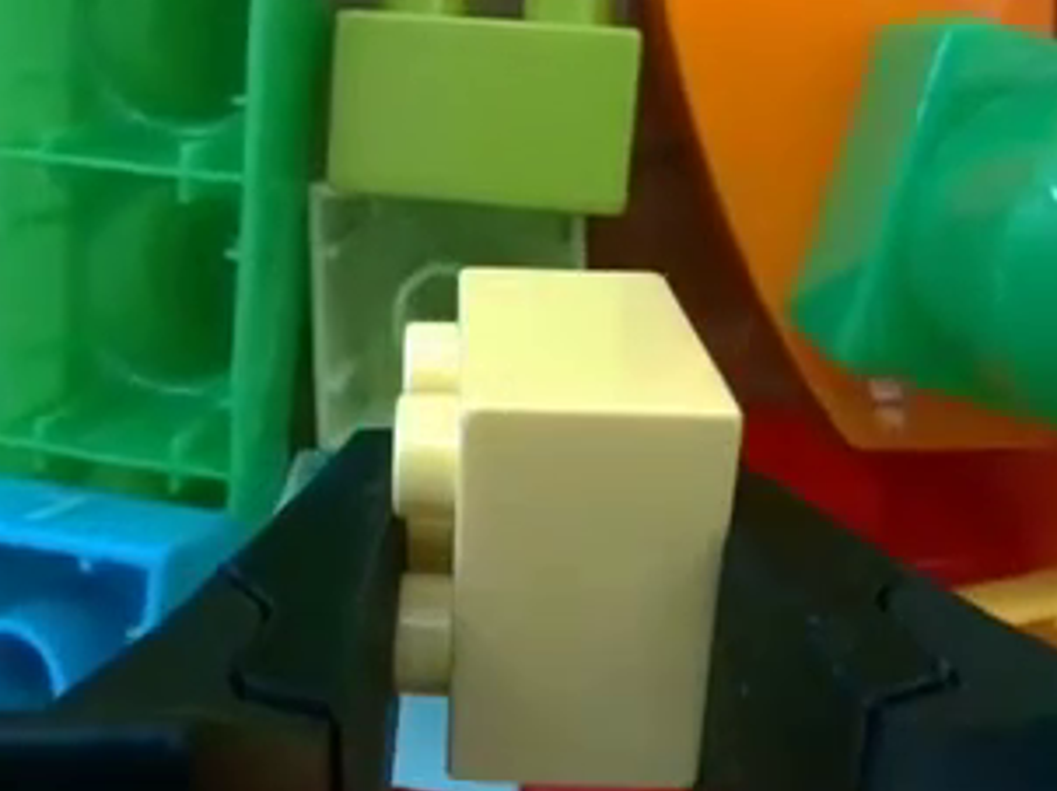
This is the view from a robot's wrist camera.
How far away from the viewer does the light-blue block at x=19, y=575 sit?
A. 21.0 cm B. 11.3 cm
B
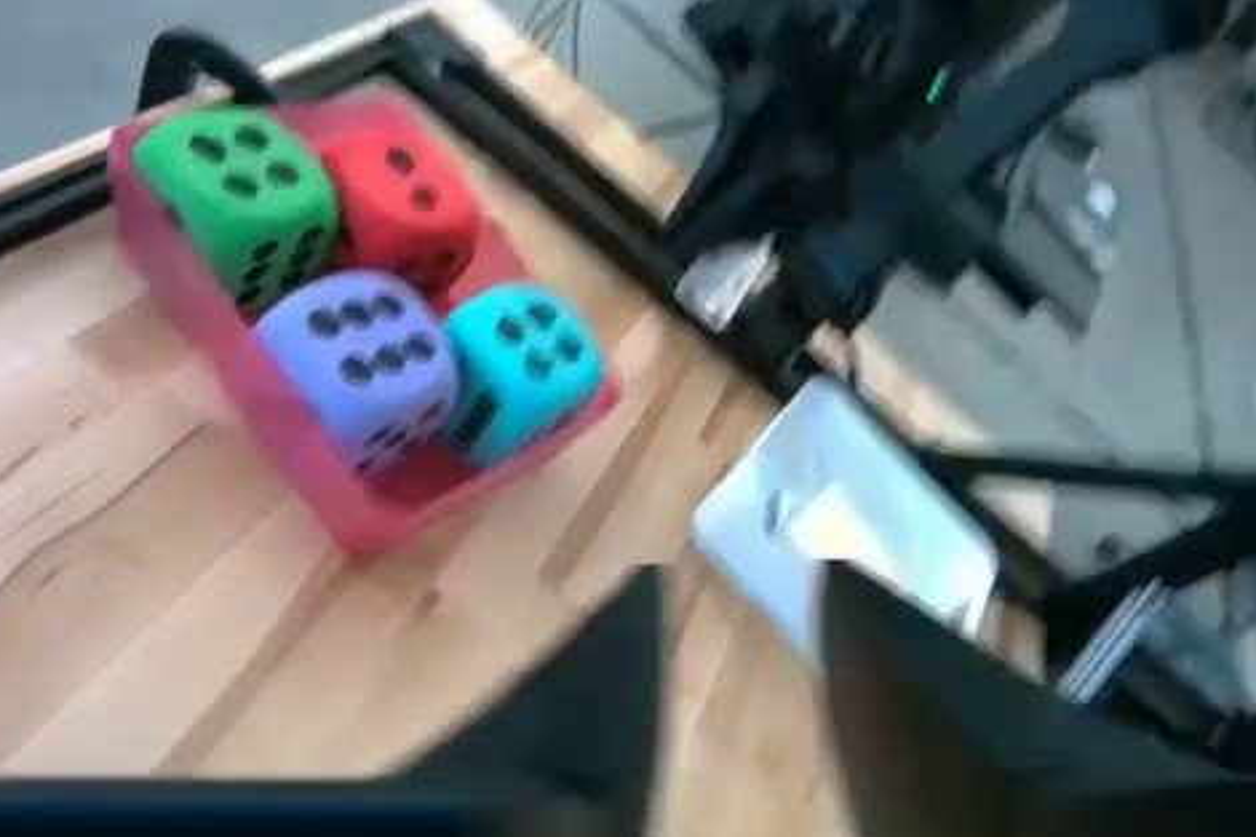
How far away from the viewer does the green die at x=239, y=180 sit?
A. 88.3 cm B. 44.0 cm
B
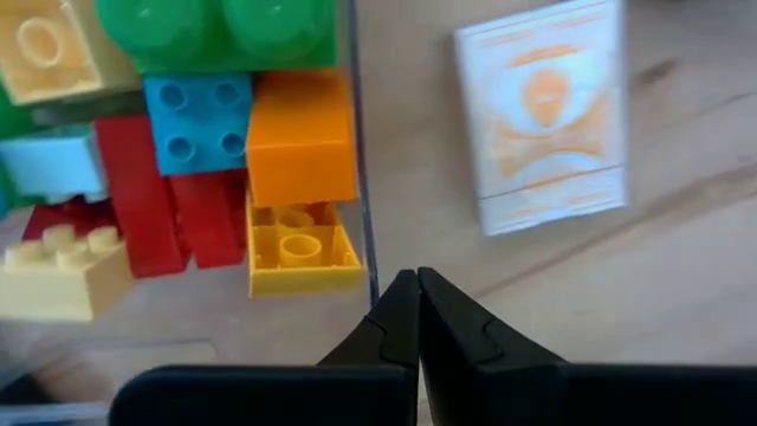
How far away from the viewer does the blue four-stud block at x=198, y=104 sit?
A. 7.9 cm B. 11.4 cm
B
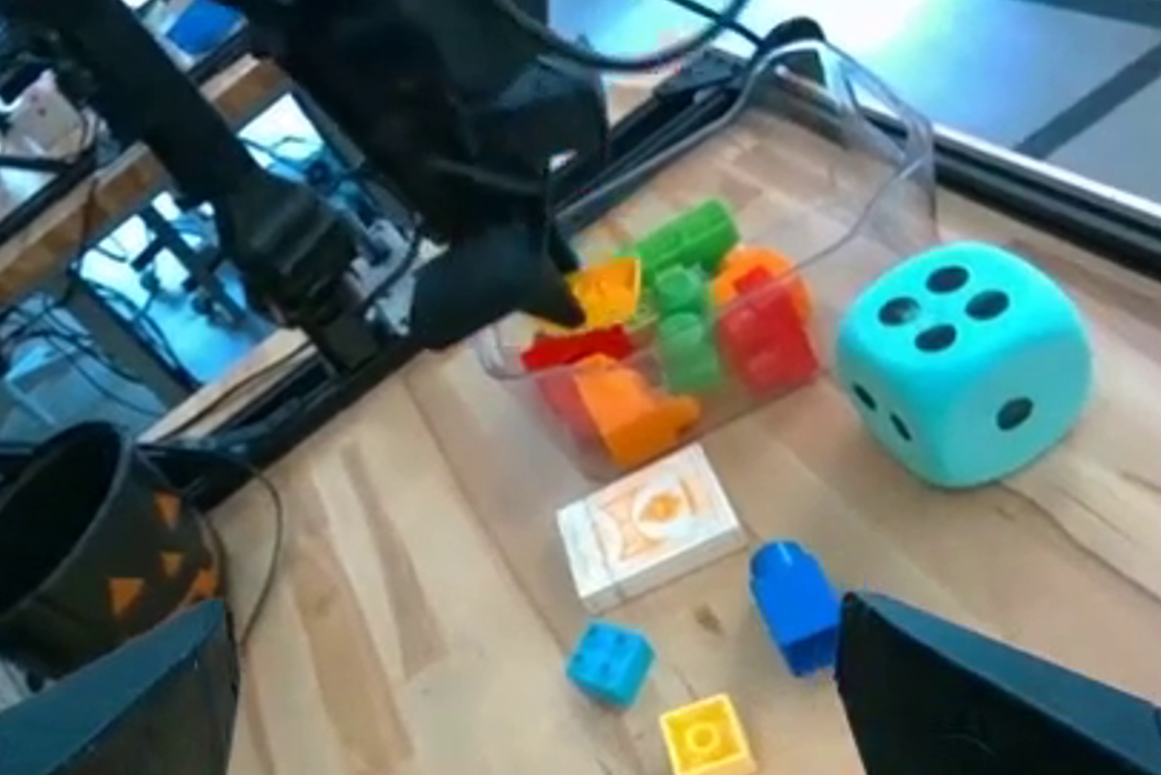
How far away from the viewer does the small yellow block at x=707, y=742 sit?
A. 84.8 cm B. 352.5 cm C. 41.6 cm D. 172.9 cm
C
